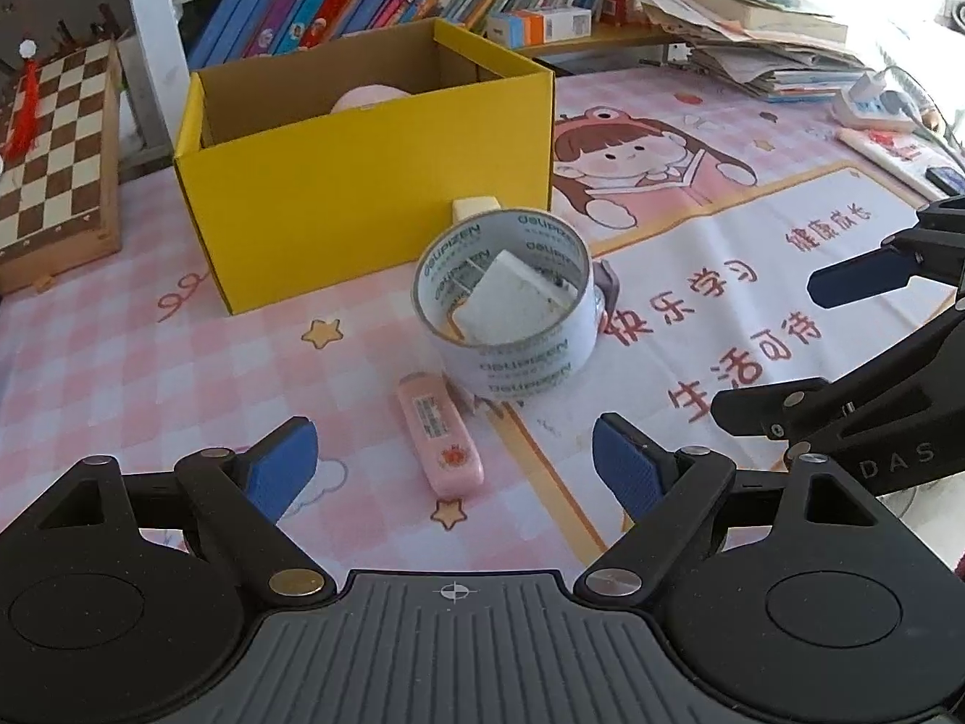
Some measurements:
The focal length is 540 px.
- Assuming they are the same real size, which would fill less of this camera's frame, the power strip located at (880,109) or the pink eraser-like stick located at (442,435)?
- The power strip
- If the camera's near clipping plane were pushed steadily outward, which of the pink eraser-like stick located at (442,435) or the power strip located at (880,109) would get clipped first?
- The pink eraser-like stick
- Which side edge of the frame is the chessboard located at (58,163) farthest from: left or right?
- Right
- Between the claim that the power strip located at (880,109) is further left than the pink eraser-like stick located at (442,435) and the claim that the pink eraser-like stick located at (442,435) is further left than the power strip located at (880,109), which is mistaken, the first claim or the second claim?
- The first claim
- Is it a mistake to think the yellow cardboard box located at (355,185) is smaller in real life than the pink eraser-like stick located at (442,435)?
- Yes
- If a slot were just wide enough for the yellow cardboard box located at (355,185) to pass through, could the pink eraser-like stick located at (442,435) pass through it too?
- Yes
